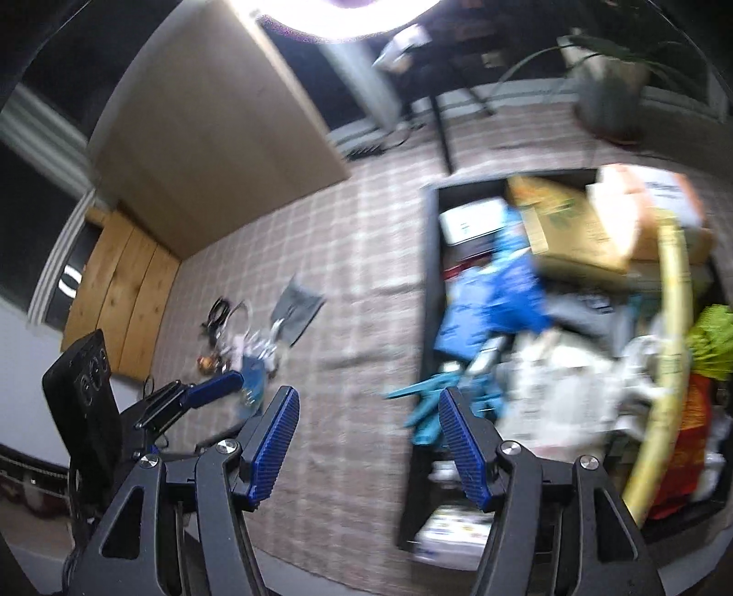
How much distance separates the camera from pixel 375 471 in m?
0.249

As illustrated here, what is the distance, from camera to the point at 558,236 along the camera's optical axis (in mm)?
179

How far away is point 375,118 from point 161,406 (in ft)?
1.791

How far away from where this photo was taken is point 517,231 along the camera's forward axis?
0.222 m

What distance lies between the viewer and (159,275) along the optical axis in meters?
0.628

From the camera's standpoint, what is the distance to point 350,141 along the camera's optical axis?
488 mm

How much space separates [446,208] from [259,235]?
0.371 metres

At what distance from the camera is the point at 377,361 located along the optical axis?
29.6 cm

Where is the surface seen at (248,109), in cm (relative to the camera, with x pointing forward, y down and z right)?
(33.7, -33.3, -19.2)

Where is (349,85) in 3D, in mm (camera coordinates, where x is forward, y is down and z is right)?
(377, -406, -31)

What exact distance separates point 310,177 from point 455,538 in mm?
522

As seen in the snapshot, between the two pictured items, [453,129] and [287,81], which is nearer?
[287,81]

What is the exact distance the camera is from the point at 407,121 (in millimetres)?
444

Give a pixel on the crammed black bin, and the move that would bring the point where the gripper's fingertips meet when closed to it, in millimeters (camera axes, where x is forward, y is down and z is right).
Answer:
[429, 275], offset (123, -73, 55)

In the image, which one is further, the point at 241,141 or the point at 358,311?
the point at 241,141

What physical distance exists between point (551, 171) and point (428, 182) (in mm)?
177

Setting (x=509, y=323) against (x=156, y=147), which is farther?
(x=156, y=147)

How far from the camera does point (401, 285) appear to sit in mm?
317
